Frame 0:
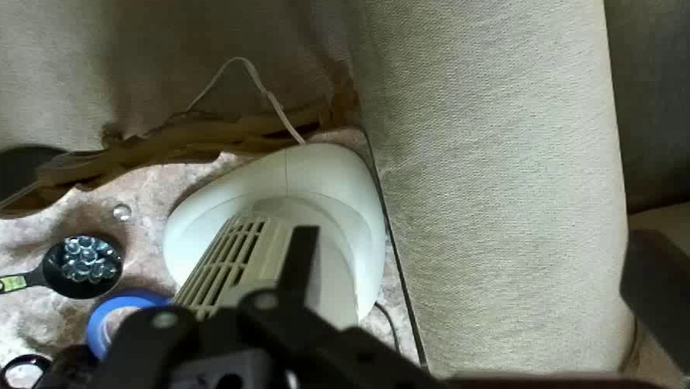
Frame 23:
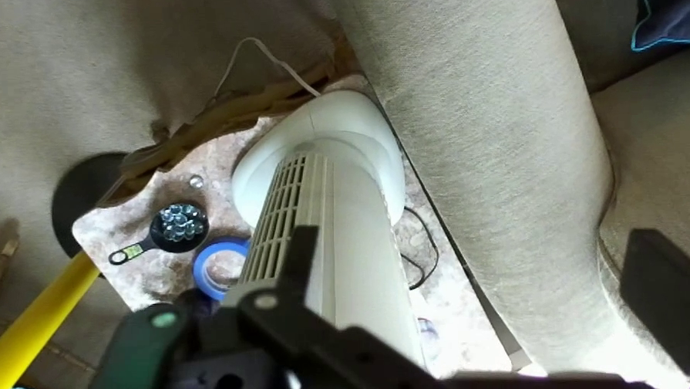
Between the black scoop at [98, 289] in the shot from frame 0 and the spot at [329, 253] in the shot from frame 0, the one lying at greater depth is the black scoop at [98, 289] in the shot from frame 0.
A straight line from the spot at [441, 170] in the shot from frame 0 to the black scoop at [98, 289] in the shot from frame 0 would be 44.1 centimeters long.
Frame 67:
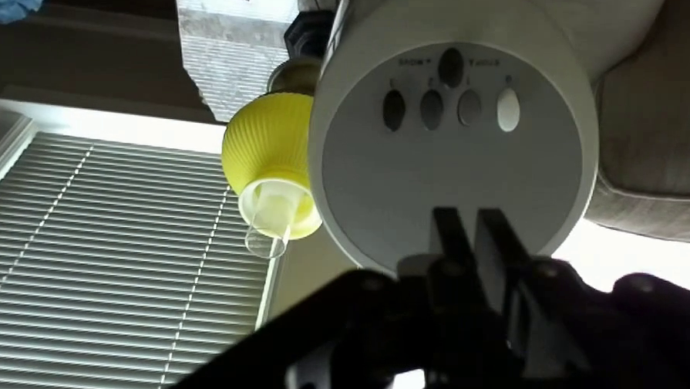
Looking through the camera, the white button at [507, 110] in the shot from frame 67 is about 25.9 centimeters away.
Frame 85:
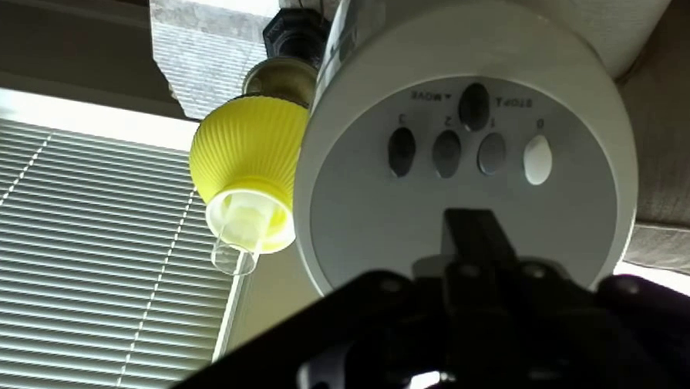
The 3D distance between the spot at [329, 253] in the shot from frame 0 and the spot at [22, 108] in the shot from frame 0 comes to 93.3 centimeters.
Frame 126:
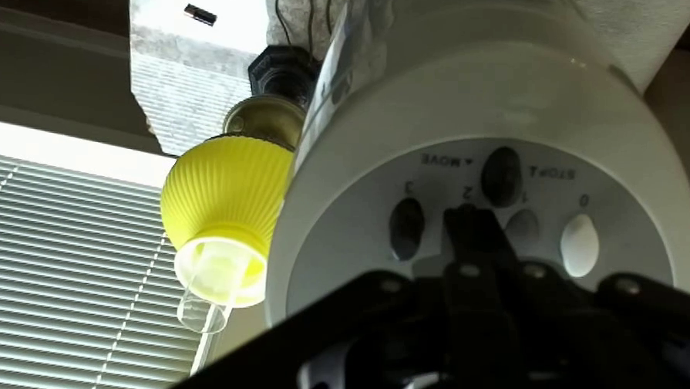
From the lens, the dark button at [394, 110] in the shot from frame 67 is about 26.6 centimeters away.
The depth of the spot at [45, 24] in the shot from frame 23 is 129.8 centimeters.
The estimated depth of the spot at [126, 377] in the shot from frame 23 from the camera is 9.3 centimeters.
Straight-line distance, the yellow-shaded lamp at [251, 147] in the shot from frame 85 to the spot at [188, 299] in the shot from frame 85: 41.5 centimeters.
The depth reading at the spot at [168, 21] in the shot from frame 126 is 91.4 centimeters.
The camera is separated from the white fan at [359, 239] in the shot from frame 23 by 48.5 centimeters.
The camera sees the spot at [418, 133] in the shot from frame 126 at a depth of 16.5 centimeters.
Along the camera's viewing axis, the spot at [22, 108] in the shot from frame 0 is 117.8 centimeters out.
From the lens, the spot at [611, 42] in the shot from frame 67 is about 84.9 centimeters away.
